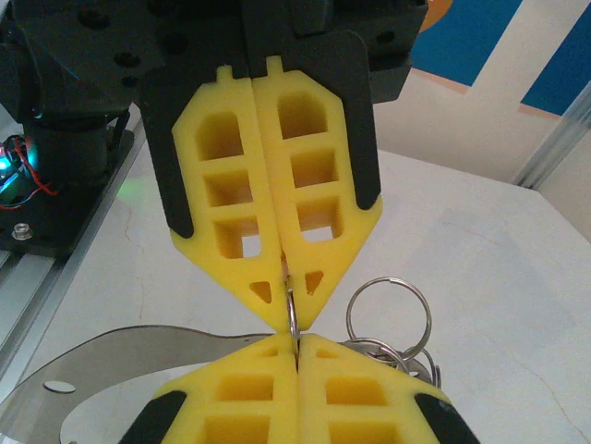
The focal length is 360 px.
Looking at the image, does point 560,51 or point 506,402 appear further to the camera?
point 560,51

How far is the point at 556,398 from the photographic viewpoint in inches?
12.53

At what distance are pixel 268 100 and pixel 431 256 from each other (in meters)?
0.391

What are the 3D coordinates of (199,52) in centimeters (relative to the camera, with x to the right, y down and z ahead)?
(-2.2, -3.9, 8.4)

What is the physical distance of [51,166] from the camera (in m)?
0.304

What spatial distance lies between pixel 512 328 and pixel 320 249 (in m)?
0.373

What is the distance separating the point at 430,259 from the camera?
424 mm

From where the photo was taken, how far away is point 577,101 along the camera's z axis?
25.96 inches

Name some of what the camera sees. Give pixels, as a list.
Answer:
- round ring [387,310]
- keyring [292,319]

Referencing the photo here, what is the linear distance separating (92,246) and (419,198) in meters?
0.427

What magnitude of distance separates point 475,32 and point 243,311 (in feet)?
1.883

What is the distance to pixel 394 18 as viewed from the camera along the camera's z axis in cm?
10.0

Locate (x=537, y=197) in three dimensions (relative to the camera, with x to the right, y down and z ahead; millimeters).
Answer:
(466, -47, 686)

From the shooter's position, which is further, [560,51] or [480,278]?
[560,51]

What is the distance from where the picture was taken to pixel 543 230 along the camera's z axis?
0.576 m

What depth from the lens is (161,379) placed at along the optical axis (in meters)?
0.232

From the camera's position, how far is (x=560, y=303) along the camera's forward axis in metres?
0.432

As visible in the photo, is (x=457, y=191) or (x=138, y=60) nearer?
(x=138, y=60)
